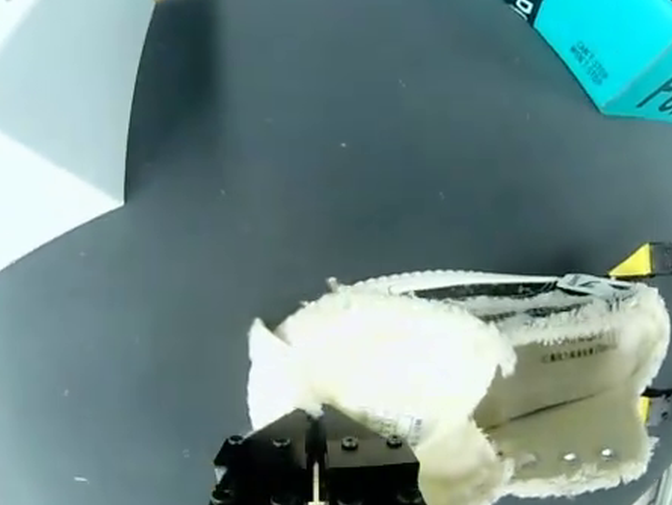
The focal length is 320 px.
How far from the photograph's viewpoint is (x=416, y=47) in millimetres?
217

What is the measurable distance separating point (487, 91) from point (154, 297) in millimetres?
278

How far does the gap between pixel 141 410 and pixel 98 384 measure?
0.130 feet

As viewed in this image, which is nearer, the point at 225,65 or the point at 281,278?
the point at 281,278

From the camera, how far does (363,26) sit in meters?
0.223

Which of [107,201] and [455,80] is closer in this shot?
[107,201]

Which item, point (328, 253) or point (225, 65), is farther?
point (225, 65)

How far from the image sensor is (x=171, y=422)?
155 mm

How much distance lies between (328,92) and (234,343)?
0.174m

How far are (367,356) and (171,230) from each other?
5.75 inches

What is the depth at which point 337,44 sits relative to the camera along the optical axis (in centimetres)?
21.7

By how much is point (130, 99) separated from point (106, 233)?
4.41 inches

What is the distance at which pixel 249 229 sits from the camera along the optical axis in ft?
0.594

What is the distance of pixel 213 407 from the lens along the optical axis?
0.517 feet

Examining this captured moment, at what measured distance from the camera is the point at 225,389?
160 mm

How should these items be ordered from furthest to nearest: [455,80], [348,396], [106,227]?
[455,80]
[106,227]
[348,396]

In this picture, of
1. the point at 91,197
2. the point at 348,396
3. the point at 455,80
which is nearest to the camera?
the point at 348,396

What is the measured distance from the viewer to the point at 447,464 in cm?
9.0

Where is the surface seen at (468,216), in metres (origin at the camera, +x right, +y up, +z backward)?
(0.081, 0.023, -0.183)

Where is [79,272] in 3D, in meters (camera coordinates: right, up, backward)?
(-0.184, -0.008, -0.176)

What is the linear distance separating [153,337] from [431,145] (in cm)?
21.2

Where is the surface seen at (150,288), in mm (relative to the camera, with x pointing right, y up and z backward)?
(-115, -19, -173)

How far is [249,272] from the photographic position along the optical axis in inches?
6.90
